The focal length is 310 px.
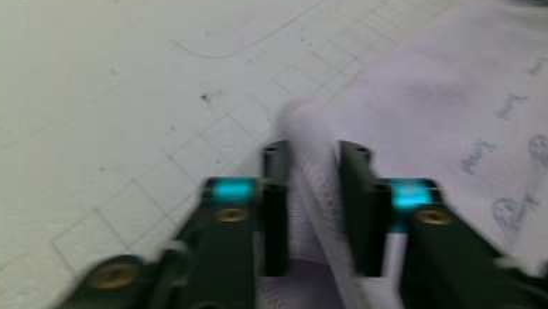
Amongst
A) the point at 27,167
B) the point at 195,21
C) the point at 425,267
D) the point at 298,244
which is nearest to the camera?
the point at 425,267

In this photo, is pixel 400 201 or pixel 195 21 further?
pixel 195 21

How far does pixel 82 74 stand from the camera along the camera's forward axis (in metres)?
0.178

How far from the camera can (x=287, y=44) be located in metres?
0.209

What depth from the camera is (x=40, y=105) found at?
16.4 centimetres

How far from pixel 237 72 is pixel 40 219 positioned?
124 millimetres

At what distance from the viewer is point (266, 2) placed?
0.767ft

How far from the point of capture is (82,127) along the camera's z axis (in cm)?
15.9

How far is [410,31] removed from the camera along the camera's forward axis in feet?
0.764

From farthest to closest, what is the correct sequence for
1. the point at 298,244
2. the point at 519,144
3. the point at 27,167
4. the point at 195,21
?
the point at 195,21 > the point at 519,144 > the point at 27,167 > the point at 298,244

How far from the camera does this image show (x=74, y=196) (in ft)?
0.458

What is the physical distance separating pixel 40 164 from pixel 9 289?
2.17 inches

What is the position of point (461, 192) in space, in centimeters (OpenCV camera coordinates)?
(9.9, 2.0, 15.8)

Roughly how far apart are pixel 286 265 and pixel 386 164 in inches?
4.03

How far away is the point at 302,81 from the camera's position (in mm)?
192

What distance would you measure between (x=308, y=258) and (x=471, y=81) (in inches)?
7.07

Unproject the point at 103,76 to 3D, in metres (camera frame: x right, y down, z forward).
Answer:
(-0.098, -0.045, 0.179)

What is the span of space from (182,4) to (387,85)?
0.155 meters

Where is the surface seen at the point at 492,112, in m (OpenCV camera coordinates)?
(0.141, -0.027, 0.192)

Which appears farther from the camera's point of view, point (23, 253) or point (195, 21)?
point (195, 21)

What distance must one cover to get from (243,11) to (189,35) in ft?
0.153

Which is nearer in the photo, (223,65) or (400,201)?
(400,201)

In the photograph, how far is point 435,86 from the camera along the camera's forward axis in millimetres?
195
